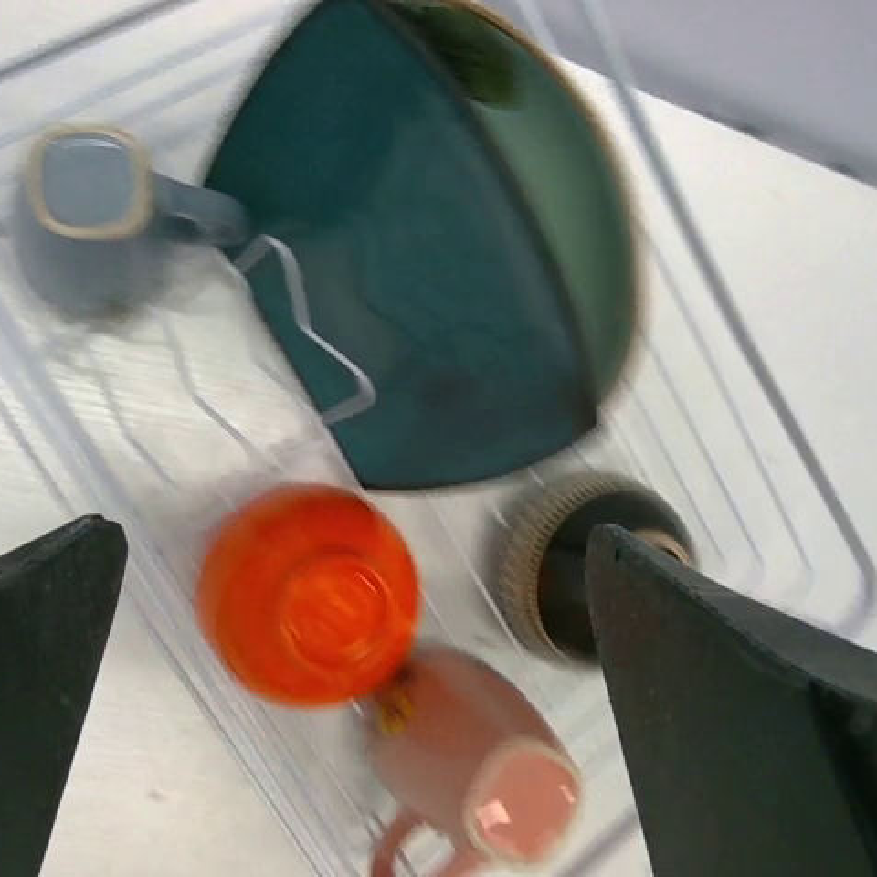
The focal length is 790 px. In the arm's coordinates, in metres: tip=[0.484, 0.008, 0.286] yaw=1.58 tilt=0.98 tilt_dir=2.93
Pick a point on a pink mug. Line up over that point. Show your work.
Pink mug: at (470, 759)
Going straight down, the gripper lands at: (204, 507)
Gap right in the picture ≈ 0.095 m
Gap up in the picture ≈ -0.099 m
Picture right, in the arm's axes = (cos(yaw), sin(yaw)) = (cos(1.58), sin(1.58)) = (-0.009, 1.000)
Picture up, in the arm's axes = (-sin(yaw), cos(yaw)) = (-1.000, -0.009)
Move = gap right × picture right + gap up × picture up = 0.095 × (-0.009, 1.000) + (-0.099) × (-1.000, -0.009) = (0.098, 0.096) m
Target = tip + move = (0.484, 0.008) + (0.098, 0.096) = (0.582, 0.104) m
Distance to move = √(0.098² + 0.096²) = 0.137 m
Already lined up (within 0.02 m)? 0.137 ≥ 0.02, so no
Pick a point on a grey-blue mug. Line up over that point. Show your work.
Grey-blue mug: at (105, 214)
Going straight down, the gripper lands at: (204, 507)
Gap right in the picture ≈ -0.051 m
Gap up in the picture ≈ 0.109 m
Picture right, in the arm's axes = (cos(yaw), sin(yaw)) = (cos(1.58), sin(1.58)) = (-0.009, 1.000)
Picture up, in the arm's axes = (-sin(yaw), cos(yaw)) = (-1.000, -0.009)
Move = gap right × picture right + gap up × picture up = -0.051 × (-0.009, 1.000) + 0.109 × (-1.000, -0.009) = (-0.109, -0.052) m
Target = tip + move = (0.484, 0.008) + (-0.109, -0.052) = (0.375, -0.044) m
Distance to move = √((-0.109)² + (-0.052)²) = 0.121 m
Already lined up (within 0.02 m)? 0.121 ≥ 0.02, so no
